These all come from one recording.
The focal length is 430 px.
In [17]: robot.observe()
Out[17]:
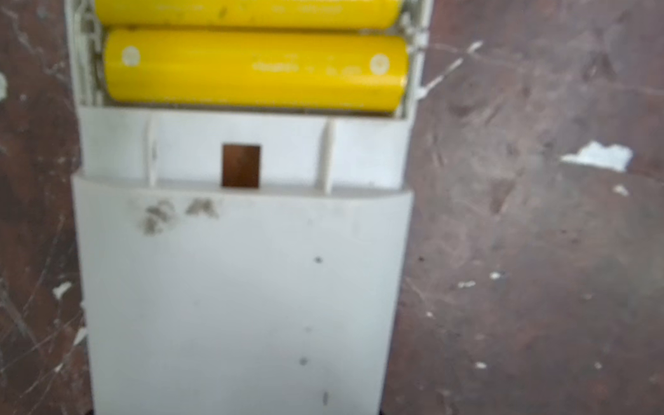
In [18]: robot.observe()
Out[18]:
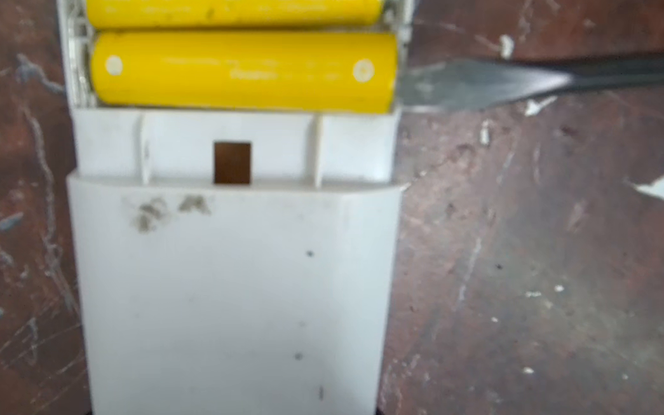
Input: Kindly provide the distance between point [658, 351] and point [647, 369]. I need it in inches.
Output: The distance is about 0.2 inches.
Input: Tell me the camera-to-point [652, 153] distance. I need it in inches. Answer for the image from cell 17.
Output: It's roughly 3.5 inches from the lens.
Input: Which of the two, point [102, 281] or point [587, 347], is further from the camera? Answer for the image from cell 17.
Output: Point [587, 347], I'd say.
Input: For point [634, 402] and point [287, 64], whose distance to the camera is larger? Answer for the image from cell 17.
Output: Point [634, 402] lies farther out.
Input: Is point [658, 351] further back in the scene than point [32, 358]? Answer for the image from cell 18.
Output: Yes
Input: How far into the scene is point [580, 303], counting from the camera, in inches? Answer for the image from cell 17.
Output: It's about 3.8 inches away.
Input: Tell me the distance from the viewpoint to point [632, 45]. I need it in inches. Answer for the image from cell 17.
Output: About 3.2 inches.
